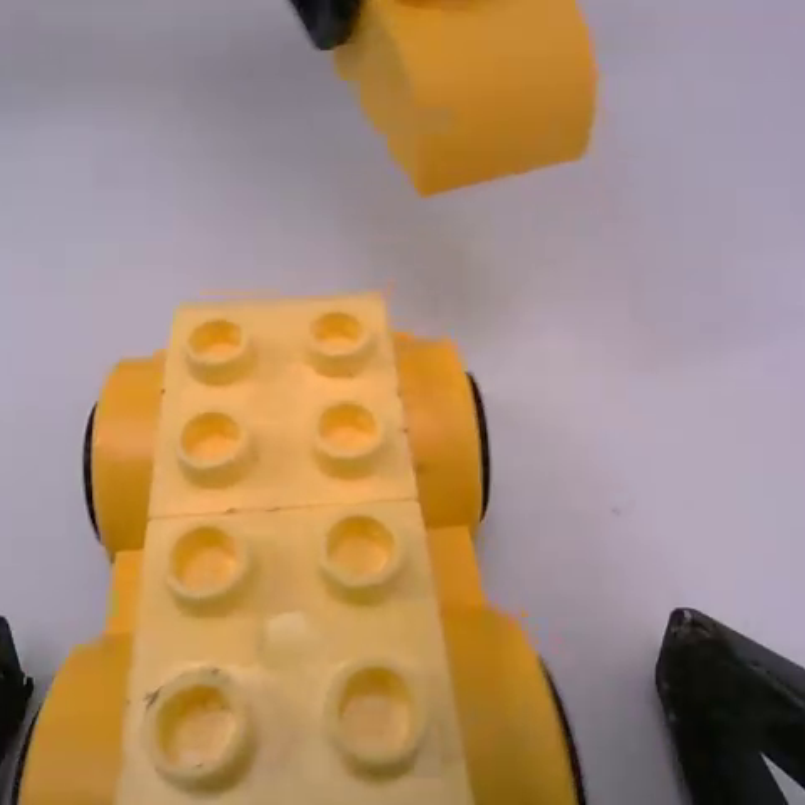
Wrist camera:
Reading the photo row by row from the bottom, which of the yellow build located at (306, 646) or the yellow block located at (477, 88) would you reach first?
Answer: The yellow build.
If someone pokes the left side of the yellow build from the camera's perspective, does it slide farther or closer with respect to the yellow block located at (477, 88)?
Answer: Closer.
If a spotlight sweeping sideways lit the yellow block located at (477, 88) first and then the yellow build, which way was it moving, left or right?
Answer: Left.
